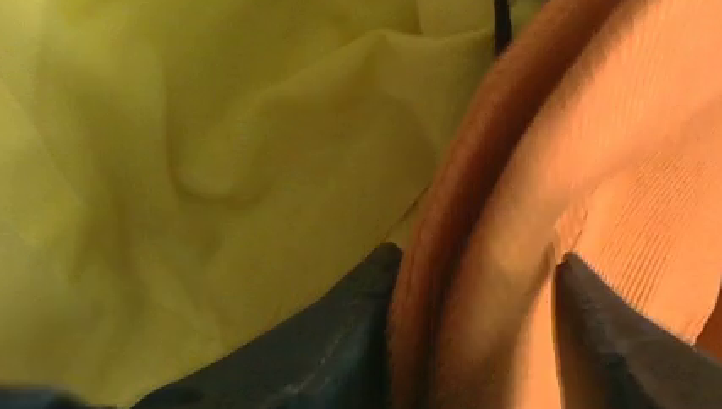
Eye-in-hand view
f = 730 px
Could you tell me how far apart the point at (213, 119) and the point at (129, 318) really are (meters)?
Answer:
They're about 0.047 meters apart.
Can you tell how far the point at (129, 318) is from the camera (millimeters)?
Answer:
Depth: 166 millimeters.
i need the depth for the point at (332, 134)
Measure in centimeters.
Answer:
The point at (332, 134) sits about 16.8 centimeters away.
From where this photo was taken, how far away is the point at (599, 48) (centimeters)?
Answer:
Roughly 10.2 centimeters.
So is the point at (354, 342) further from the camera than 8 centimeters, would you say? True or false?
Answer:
true
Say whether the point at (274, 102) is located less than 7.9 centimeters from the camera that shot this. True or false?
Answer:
false
